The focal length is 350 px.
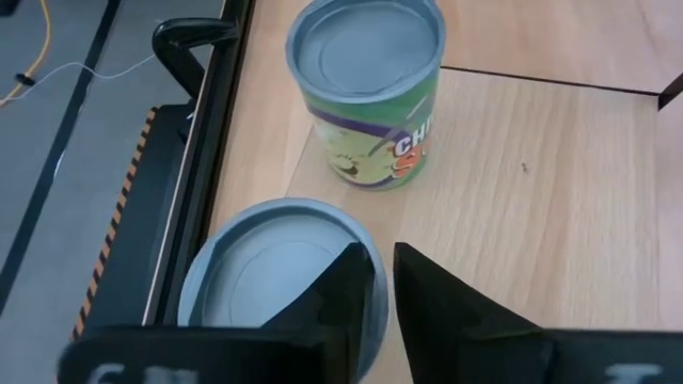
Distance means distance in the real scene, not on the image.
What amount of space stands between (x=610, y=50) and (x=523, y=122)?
0.450 feet

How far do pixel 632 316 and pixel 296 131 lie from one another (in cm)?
23.4

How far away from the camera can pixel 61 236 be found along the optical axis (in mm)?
1242

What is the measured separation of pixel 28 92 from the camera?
5.167ft

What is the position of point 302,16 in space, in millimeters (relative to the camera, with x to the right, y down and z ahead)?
(-18, -75, 144)

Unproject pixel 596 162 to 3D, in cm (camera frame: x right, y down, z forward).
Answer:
(13.8, -1.8, 18.8)

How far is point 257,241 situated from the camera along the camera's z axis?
11.4 cm

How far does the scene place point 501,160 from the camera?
0.20 meters

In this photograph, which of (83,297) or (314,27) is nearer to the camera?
(314,27)

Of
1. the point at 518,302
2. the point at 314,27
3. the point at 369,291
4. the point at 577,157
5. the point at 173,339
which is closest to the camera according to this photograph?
the point at 173,339

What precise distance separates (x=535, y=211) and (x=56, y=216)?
1.61m

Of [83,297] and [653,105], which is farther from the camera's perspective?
[83,297]

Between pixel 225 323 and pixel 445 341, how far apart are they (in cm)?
7.0

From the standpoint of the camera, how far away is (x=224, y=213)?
254 mm

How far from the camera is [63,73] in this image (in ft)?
5.23

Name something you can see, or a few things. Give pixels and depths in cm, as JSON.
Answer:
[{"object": "can", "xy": [280, 280], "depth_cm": 10.9}]

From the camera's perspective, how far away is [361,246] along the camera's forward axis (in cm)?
10.1

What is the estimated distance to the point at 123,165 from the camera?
131.8 cm
